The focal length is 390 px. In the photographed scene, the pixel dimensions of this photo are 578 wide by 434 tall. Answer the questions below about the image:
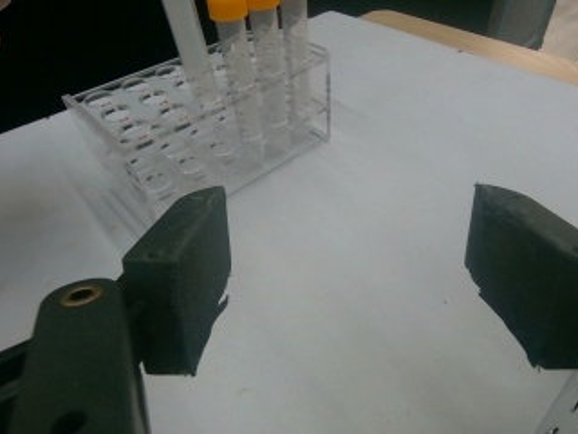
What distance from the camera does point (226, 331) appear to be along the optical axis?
0.21 m

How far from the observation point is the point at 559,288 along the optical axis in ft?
0.22

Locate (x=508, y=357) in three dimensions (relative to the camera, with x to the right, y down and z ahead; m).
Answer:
(0.106, 0.068, 0.181)

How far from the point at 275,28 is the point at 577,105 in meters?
0.27

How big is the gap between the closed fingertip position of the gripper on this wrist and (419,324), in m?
0.11

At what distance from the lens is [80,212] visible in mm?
286

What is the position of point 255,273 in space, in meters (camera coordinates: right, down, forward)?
(-0.019, 0.033, 0.232)

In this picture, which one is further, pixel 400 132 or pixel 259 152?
pixel 400 132

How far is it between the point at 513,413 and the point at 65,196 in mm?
311

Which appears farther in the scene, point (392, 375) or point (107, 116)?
point (107, 116)

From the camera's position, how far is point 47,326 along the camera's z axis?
6.3 centimetres

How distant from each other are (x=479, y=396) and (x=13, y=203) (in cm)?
32.5

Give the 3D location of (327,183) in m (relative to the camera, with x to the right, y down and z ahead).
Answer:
(0.029, -0.024, 0.282)

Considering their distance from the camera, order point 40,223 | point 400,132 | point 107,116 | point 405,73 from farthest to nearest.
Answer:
point 405,73 → point 400,132 → point 40,223 → point 107,116

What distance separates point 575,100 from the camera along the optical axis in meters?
0.33

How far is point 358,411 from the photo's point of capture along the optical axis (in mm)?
173

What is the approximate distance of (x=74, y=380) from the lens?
2.10 inches

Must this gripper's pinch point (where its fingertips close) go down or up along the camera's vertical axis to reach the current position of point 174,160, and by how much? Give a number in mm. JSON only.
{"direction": "up", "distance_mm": 40}

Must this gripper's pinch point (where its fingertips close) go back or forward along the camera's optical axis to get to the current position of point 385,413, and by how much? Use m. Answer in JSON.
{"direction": "forward", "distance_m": 0.060}

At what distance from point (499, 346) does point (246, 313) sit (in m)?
0.13

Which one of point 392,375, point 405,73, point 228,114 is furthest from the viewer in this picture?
point 405,73

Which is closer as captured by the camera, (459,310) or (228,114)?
(459,310)

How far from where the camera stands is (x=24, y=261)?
0.26 m

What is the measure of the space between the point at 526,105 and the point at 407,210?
0.585ft

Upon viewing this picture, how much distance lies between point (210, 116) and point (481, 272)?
192mm

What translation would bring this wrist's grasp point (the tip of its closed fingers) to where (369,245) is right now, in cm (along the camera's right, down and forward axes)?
(3.2, 1.1, 12.7)

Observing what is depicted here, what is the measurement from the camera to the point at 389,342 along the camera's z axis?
194 millimetres
